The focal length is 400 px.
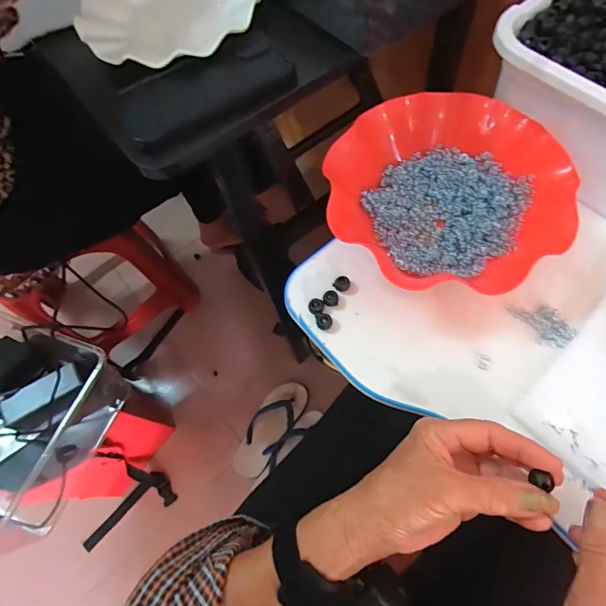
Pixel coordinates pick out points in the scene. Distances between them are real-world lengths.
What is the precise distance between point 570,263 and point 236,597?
0.41 meters

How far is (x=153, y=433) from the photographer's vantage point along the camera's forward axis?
0.95m

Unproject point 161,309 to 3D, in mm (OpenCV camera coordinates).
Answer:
(-366, 18, 1066)

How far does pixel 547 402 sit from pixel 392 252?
0.634 ft

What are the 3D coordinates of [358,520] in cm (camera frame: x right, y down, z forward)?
(3.8, 14.8, 26.7)

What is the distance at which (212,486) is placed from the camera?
0.99 m

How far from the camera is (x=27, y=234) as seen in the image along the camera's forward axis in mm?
655

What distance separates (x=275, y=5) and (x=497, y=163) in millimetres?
285

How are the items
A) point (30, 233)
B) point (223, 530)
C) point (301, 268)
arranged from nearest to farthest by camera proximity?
point (223, 530) < point (301, 268) < point (30, 233)

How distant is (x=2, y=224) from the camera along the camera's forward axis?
606mm

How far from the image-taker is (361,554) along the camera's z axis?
271 millimetres

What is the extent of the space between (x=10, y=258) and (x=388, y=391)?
2.128 ft

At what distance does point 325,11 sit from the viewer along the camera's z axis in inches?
15.11

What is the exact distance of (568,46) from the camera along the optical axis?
0.36 metres

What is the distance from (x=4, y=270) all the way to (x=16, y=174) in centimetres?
18.0

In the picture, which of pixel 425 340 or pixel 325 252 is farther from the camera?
pixel 325 252

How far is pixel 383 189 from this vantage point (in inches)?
16.63

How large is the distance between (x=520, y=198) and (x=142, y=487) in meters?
0.98

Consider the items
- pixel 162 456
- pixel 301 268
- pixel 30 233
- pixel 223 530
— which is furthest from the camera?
pixel 162 456

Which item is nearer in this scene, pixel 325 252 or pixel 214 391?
pixel 325 252

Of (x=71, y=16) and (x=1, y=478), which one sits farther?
(x=1, y=478)

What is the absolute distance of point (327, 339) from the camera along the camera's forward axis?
38.0cm

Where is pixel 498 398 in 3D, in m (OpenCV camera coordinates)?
(0.172, 0.084, 0.337)
